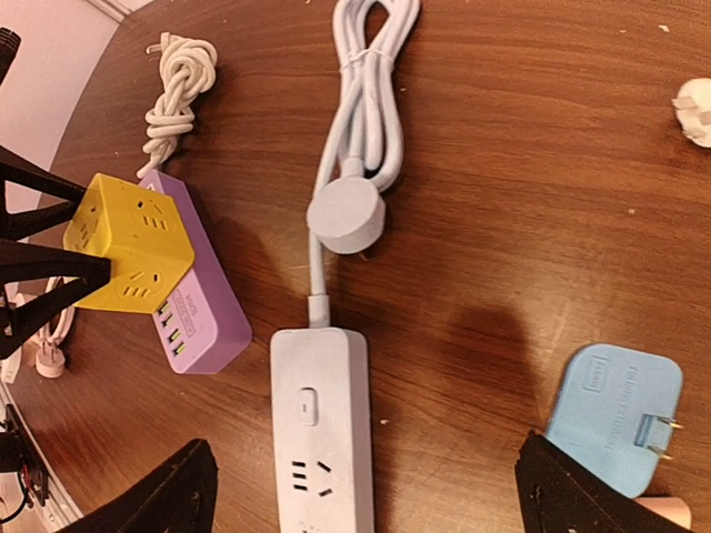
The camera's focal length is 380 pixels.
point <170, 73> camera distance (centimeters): 27.1
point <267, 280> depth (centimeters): 22.7
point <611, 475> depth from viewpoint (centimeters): 11.7
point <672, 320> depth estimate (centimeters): 13.3
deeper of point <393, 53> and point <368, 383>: point <393, 53>
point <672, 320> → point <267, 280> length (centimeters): 22.4
